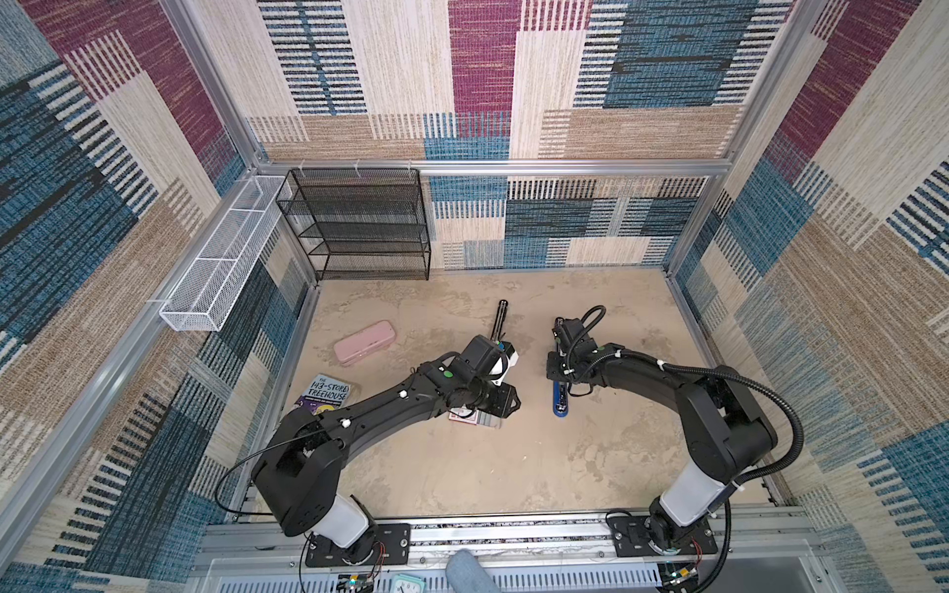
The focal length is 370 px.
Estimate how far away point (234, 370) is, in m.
0.864
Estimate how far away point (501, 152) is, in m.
0.971
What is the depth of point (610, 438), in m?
0.888
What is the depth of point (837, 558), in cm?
72.4
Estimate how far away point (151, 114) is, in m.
0.658
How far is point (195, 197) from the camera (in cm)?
76.2
